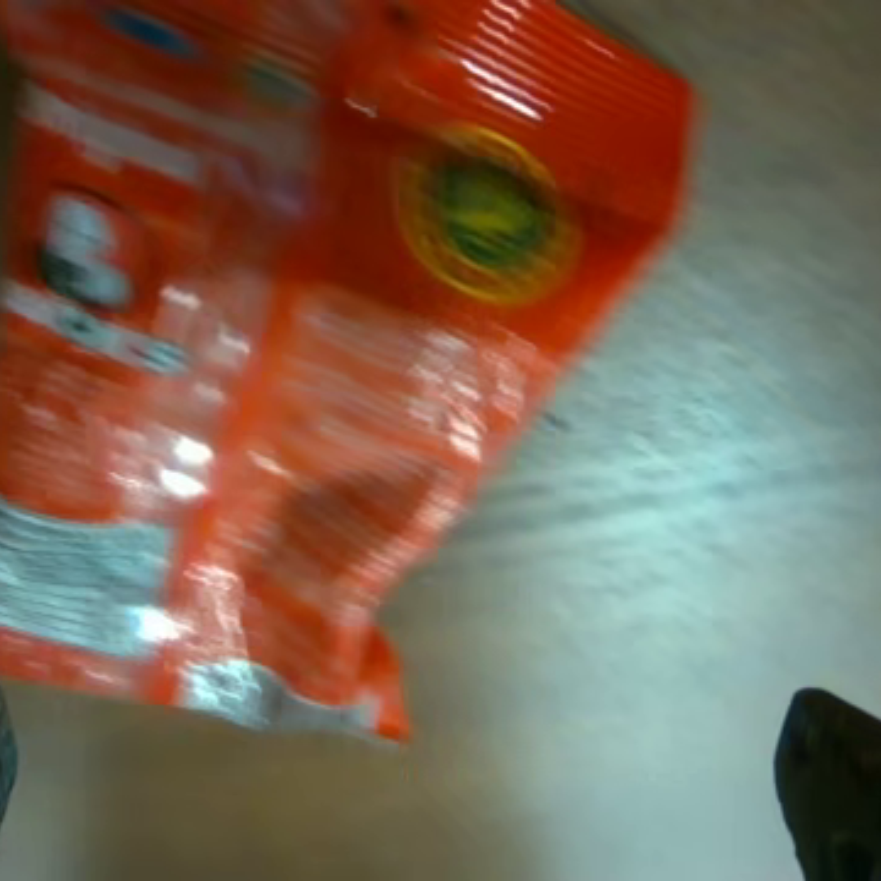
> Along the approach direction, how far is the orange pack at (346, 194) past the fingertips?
4.6 centimetres
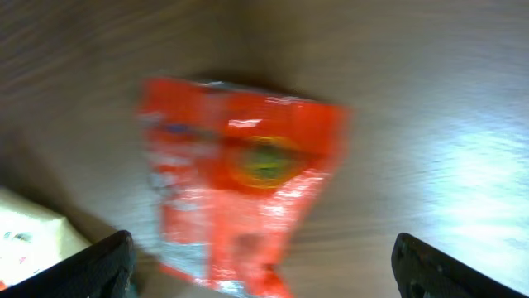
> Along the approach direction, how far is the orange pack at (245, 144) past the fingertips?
5.6 centimetres
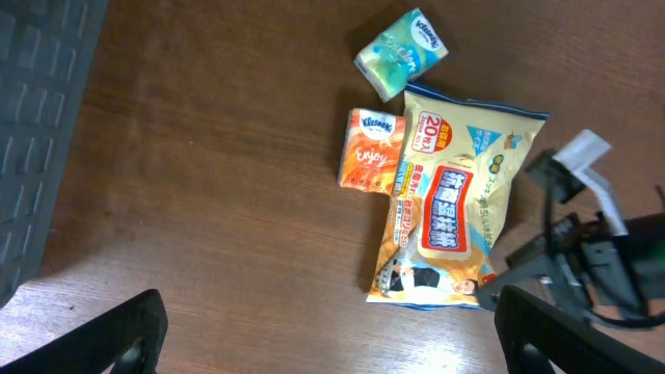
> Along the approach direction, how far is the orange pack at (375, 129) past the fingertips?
22.9 centimetres
